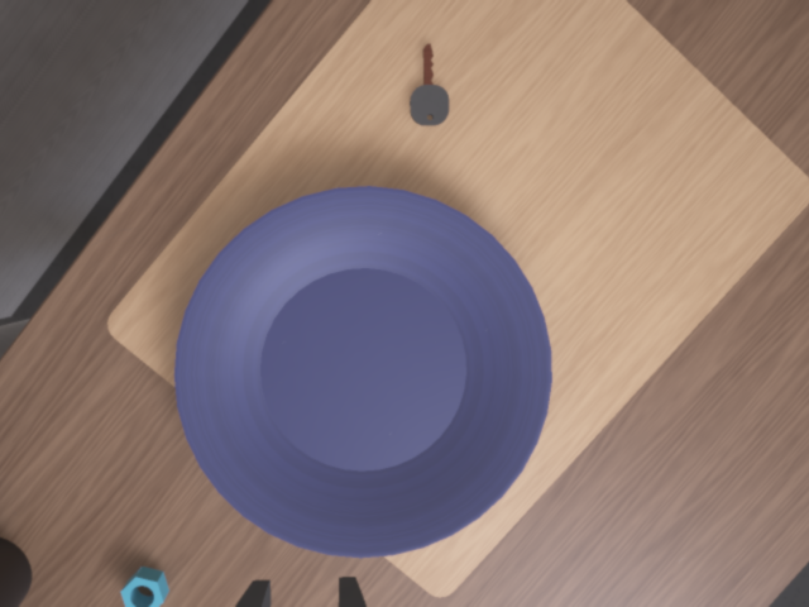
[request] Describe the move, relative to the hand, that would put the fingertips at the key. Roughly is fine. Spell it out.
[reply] right by seven centimetres; up by eighteen centimetres; forward by twenty-five centimetres
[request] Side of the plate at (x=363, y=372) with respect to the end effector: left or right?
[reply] right
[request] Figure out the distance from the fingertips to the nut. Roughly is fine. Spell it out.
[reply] thirty-one centimetres
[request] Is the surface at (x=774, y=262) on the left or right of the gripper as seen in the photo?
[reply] right
